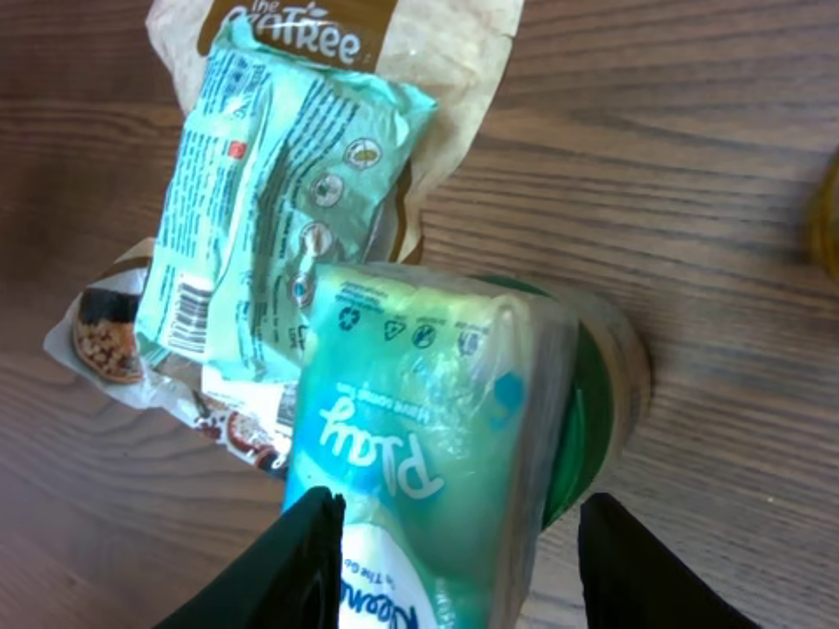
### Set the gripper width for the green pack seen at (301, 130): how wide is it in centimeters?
Around 6.7 centimeters.

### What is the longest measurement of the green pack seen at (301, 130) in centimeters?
Around 11.0 centimeters.

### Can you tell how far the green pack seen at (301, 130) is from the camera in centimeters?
Around 18.1 centimeters.

